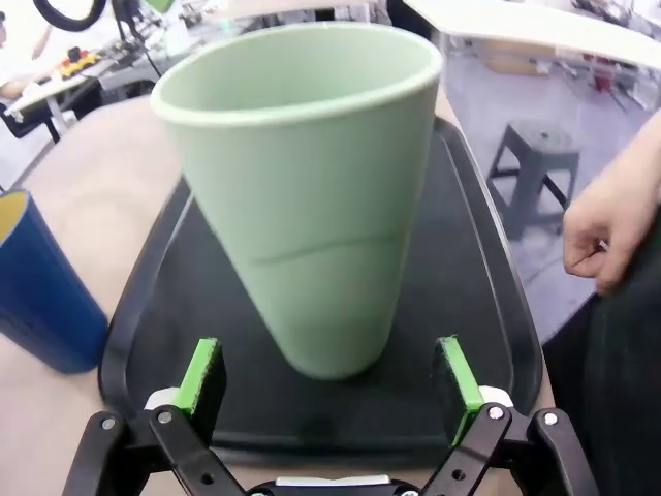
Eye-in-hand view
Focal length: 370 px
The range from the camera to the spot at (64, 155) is 0.449 metres.
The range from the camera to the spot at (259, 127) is 0.078 metres.
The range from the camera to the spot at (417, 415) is 0.180 metres.
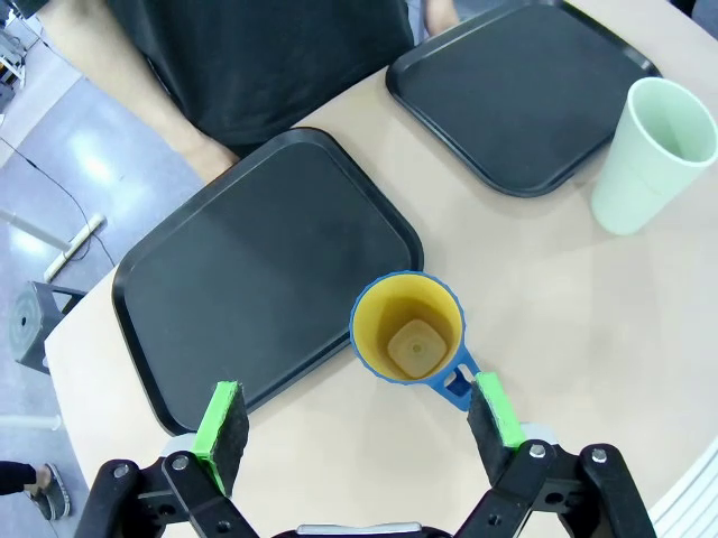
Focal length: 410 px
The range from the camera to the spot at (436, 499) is 0.332 metres.
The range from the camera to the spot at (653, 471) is 0.289 metres.
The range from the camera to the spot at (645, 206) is 0.299 metres.
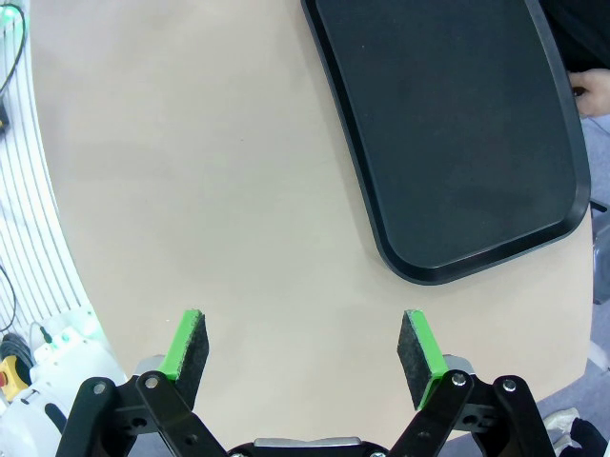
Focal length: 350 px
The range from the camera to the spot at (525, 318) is 0.342 metres.
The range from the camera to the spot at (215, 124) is 0.308 metres.
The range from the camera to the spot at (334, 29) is 0.284 metres.
